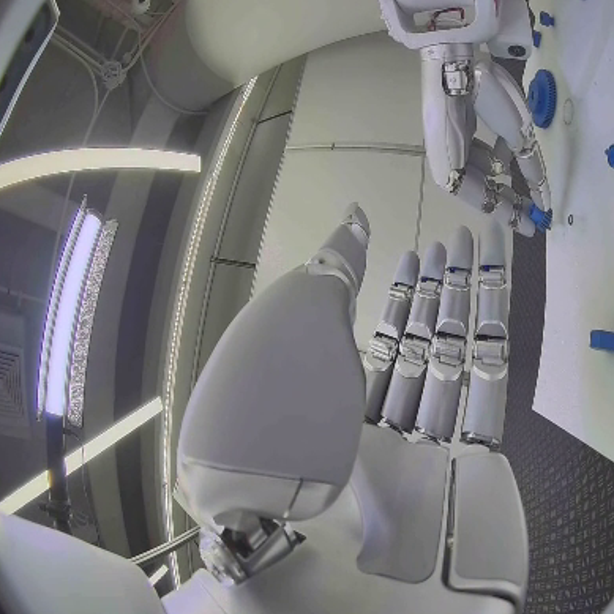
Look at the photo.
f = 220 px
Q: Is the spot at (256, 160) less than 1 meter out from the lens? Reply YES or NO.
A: NO
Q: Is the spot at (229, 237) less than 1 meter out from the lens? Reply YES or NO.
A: NO
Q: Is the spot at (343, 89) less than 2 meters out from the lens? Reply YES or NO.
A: YES
